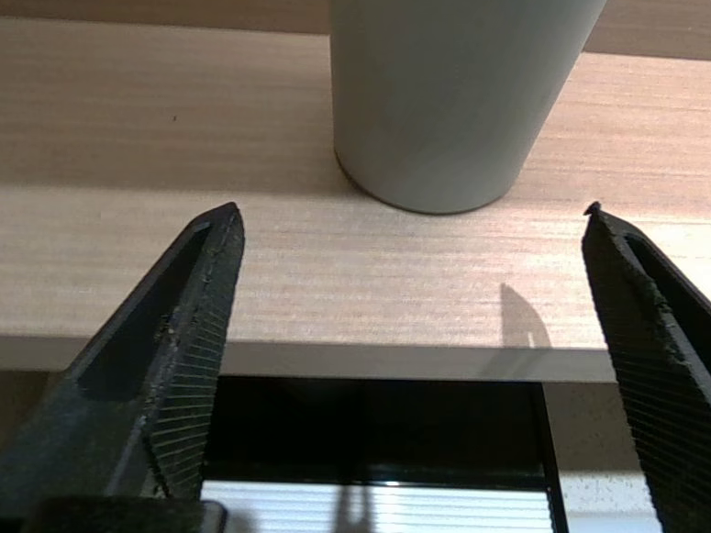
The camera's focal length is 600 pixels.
Relative to the camera, pixel (693,7) is deeper than the cup at (457,55) by 11.6 centimetres.
From the camera's viewpoint, the closer of pixel (650,97) and pixel (341,148) is pixel (341,148).
Measured from the camera, pixel (130,40) is 23.9 centimetres away.
Pixel (415,124) sits 16.0 centimetres from the camera.
Of pixel (424,255) and pixel (143,403), nearest the camera position is pixel (143,403).
distance from pixel (143,403) to the cup at (457,55) is roughly 10.5 centimetres
distance from pixel (415,124) to pixel (424,255) is roughly 3.8 centimetres
